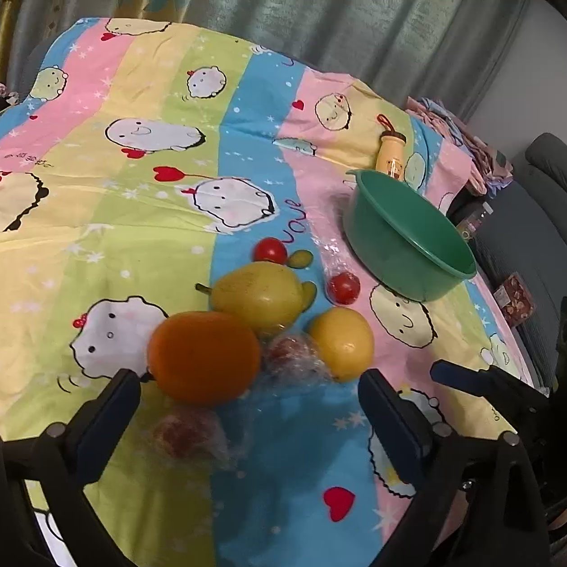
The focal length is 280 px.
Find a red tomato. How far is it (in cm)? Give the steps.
Position in the image: (270, 250)
Edge pixels: (253, 248), (287, 252)
Size in pixels = √((287 − 253)² + (252 − 248)²) = 34 px
True size ≈ 3.2 cm
Depth = focal length × true size / size in pixels = 280 × 3.2 / 34 = 26.4 cm
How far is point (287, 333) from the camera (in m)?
0.180
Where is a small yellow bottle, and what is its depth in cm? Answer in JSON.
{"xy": [391, 156], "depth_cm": 50.7}
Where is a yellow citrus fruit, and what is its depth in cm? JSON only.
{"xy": [342, 342], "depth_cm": 17.8}
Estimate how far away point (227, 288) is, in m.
0.188
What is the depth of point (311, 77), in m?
0.460
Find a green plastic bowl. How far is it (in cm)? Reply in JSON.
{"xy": [387, 234], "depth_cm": 26.0}
